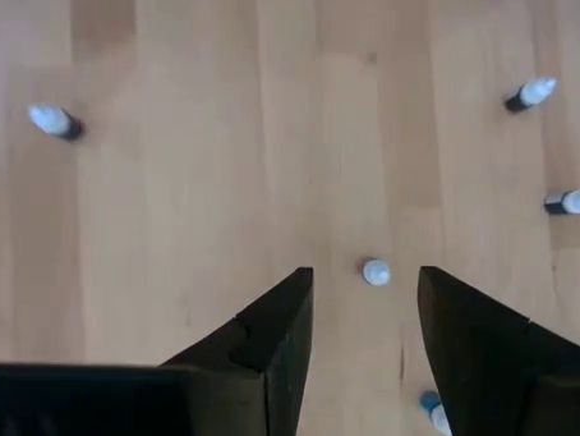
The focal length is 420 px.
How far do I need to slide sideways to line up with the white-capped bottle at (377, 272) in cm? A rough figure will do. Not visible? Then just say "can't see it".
Compared with the fingertips, the white-capped bottle at (377, 272) sits off to the side by 3 centimetres right.
